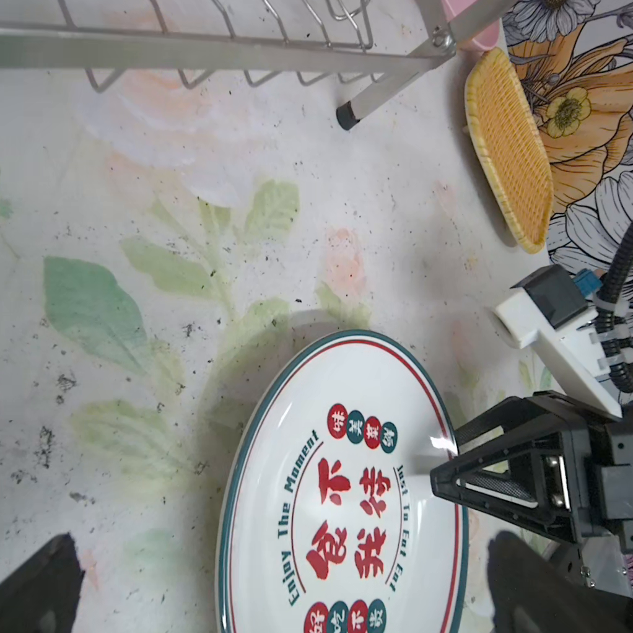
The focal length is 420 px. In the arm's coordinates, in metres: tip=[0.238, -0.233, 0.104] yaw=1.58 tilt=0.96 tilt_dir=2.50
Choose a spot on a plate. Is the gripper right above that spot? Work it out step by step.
Plate: pixel (340, 587)
Spot straight below the gripper: (124, 511)
Error right in the picture ≈ 0.119 m
Error up in the picture ≈ -0.048 m
Picture right, in the arm's axes = (cos(yaw), sin(yaw)) = (cos(1.58), sin(1.58)) = (-0.009, 1.000)
Picture up, in the arm's axes = (-sin(yaw), cos(yaw)) = (-1.000, -0.009)
Move = error right × picture right + error up × picture up = 0.119 × (-0.009, 1.000) + (-0.048) × (-1.000, -0.009) = (0.047, 0.119) m
Target = tip + move = (0.238, -0.233) + (0.047, 0.119) = (0.285, -0.114) m
Distance to move = √(0.047² + 0.119²) = 0.128 m
Lined up (within 0.02 m)? 0.128 ≥ 0.02, so no
